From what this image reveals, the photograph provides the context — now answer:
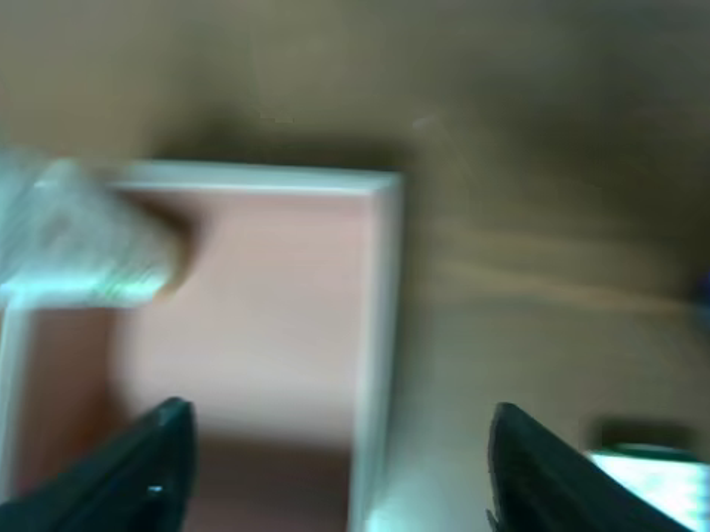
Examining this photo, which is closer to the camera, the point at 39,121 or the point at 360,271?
the point at 360,271

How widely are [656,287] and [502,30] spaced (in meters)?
0.196

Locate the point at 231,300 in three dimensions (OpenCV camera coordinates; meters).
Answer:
(-0.085, 0.024, 0.326)

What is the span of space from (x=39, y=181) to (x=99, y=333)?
5.44 inches

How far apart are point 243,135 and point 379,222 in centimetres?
12.0

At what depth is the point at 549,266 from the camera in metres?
0.310

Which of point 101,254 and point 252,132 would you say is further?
point 252,132

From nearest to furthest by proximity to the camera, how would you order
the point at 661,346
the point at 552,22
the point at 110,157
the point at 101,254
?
1. the point at 101,254
2. the point at 661,346
3. the point at 552,22
4. the point at 110,157

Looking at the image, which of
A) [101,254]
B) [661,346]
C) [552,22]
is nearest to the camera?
[101,254]

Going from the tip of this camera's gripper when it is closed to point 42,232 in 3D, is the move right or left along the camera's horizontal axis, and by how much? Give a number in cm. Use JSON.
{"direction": "left", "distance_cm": 13.7}

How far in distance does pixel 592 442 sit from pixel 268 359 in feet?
0.685

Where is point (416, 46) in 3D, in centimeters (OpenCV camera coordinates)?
(4.2, -15.3, 33.4)

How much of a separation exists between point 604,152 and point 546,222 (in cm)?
5.9

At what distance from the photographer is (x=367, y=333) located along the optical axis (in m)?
0.313

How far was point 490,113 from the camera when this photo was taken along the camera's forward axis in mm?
324

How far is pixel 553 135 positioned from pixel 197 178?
230 mm

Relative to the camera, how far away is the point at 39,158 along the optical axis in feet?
1.159

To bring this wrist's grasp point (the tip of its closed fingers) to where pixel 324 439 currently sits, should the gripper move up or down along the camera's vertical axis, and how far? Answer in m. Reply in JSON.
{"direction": "down", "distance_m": 0.078}

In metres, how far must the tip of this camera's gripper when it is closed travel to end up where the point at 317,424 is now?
0.227

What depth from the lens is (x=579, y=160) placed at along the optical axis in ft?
1.034

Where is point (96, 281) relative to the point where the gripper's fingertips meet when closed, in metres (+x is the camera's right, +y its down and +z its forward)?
(-0.133, -0.026, 0.154)

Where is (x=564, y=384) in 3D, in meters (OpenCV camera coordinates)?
(0.130, 0.074, 0.302)

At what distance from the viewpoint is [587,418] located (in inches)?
11.76

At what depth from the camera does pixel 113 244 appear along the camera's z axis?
0.843 ft

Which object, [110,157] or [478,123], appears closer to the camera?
[478,123]

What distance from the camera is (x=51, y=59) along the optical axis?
0.361 metres

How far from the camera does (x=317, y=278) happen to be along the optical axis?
32.1cm
